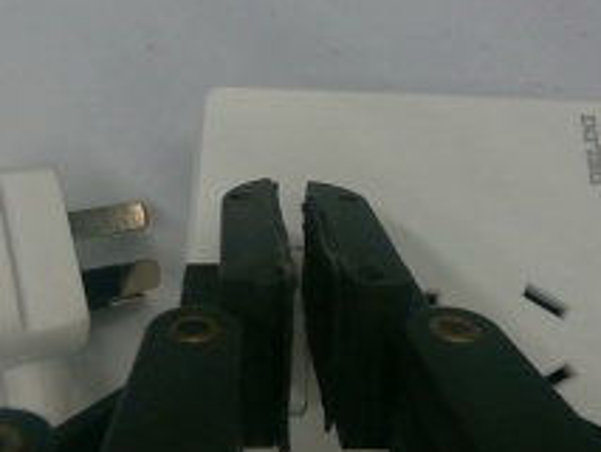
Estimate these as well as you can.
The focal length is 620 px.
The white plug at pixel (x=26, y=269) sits 10.2 cm from the camera.
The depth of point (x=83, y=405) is 12.7 cm.
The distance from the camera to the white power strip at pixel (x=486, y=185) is 12.0 cm.
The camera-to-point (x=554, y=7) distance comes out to 16.1 cm.
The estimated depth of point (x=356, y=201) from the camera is 9.2 cm.
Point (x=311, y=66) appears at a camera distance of 15.3 cm.
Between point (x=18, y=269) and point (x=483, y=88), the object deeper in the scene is point (x=483, y=88).
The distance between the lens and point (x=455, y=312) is 7.3 cm.
